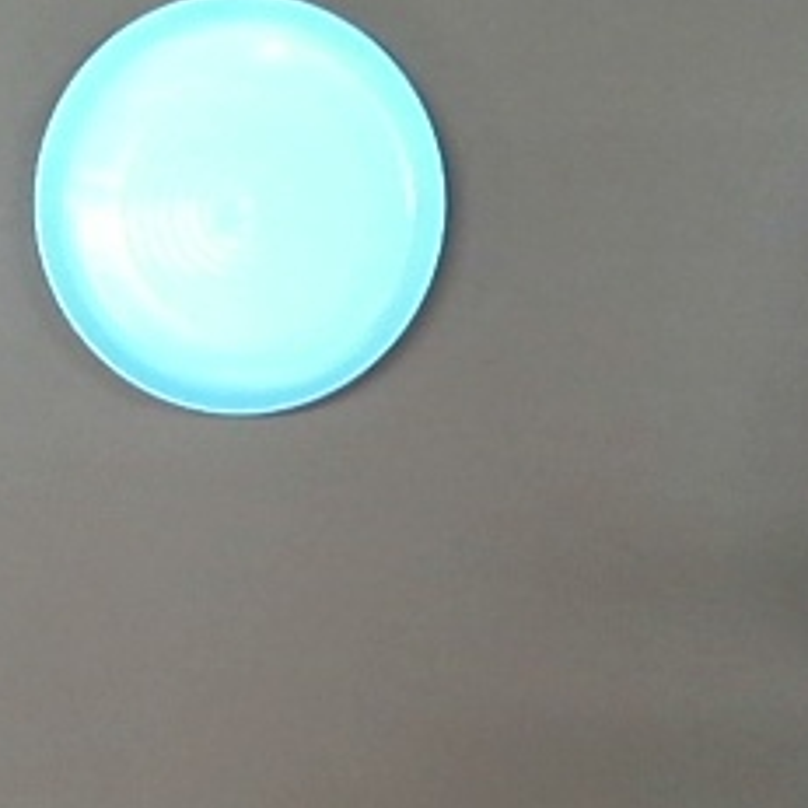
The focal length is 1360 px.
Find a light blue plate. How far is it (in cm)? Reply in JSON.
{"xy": [243, 197], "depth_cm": 61.9}
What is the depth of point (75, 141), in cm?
61.3
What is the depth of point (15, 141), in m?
0.625
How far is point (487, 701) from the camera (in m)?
0.658
